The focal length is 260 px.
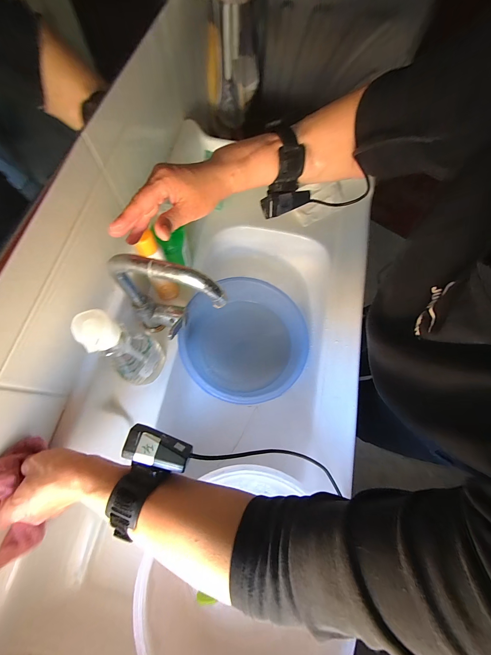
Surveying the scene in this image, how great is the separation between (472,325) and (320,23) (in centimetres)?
107.3

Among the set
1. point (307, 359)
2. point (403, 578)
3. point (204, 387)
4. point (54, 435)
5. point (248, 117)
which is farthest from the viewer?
point (248, 117)

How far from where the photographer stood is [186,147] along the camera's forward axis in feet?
2.130

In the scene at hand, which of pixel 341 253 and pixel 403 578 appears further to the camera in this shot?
pixel 341 253

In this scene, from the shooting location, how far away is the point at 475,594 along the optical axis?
11.9 cm

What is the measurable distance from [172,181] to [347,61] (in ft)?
3.103

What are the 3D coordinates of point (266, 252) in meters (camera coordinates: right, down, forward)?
(0.055, -0.192, 0.672)

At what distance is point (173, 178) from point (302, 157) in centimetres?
16.6

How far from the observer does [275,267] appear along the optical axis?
27.13 inches

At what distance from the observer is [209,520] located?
0.731ft

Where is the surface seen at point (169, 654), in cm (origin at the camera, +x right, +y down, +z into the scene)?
(-9.3, 39.6, 29.1)

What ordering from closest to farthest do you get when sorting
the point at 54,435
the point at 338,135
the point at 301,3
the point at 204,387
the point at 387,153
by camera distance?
the point at 387,153 → the point at 338,135 → the point at 54,435 → the point at 204,387 → the point at 301,3

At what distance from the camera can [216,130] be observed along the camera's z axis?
2.806 feet

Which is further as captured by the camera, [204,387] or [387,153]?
[204,387]

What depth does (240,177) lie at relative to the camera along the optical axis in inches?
13.18

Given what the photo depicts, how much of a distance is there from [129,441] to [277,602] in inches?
7.51

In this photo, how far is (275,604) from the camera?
0.183m

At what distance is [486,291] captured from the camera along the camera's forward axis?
0.147 meters

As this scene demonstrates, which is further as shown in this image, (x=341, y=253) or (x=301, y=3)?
(x=301, y=3)

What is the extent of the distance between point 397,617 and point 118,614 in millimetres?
418

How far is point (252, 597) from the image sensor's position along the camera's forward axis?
189 millimetres

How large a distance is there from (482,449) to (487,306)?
7.9 cm

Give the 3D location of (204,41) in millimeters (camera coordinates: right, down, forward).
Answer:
(-116, -788, 742)
